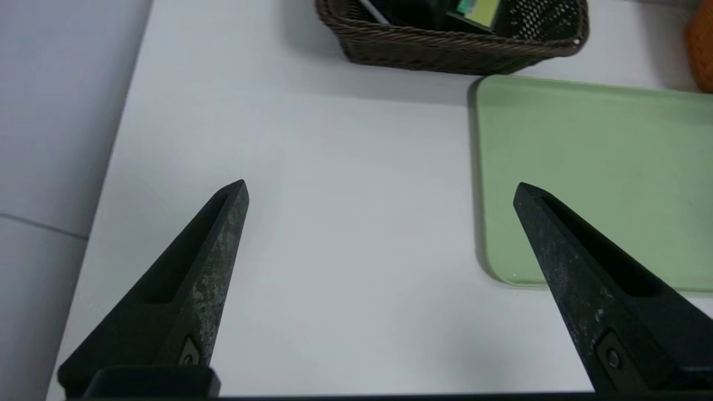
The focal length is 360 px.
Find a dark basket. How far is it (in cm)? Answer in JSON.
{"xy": [543, 25], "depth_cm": 43.7}
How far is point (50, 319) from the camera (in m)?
0.38
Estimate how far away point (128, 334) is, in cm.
6.5
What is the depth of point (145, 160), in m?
0.41
